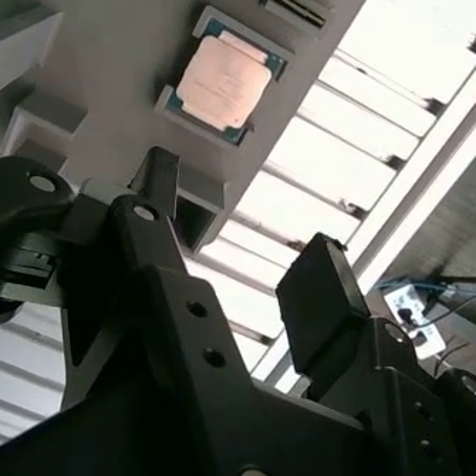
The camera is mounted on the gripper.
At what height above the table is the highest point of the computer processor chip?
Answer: around 2.1 cm
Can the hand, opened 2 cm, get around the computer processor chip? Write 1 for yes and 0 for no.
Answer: 0
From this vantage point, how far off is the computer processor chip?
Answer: around 30.9 cm
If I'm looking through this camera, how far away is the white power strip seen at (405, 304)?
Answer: around 135.0 cm
